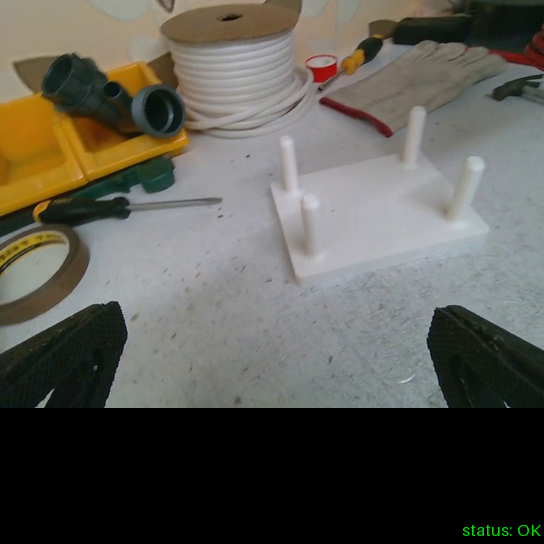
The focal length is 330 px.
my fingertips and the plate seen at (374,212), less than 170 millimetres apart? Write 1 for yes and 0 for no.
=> 0
